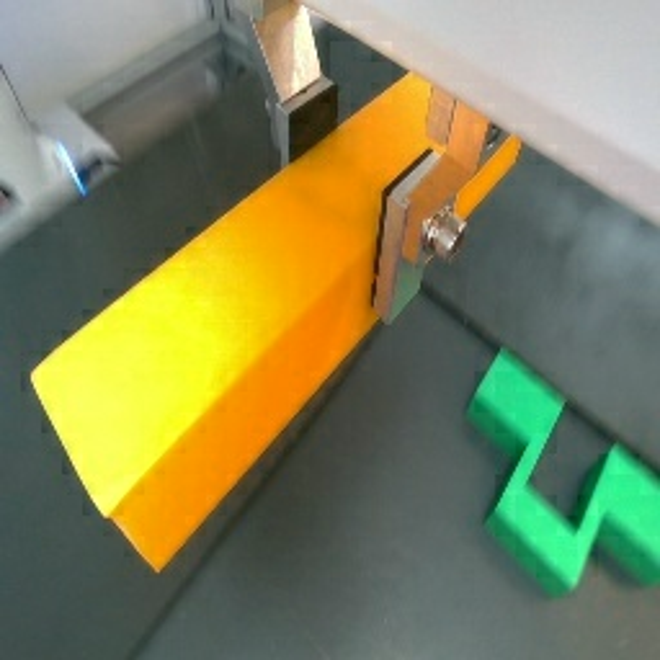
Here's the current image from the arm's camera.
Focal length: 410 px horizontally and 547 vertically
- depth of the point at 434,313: 41.7cm
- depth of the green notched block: 28.8cm
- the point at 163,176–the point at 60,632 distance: 38.1cm
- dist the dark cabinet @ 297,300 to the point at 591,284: no dark cabinet visible
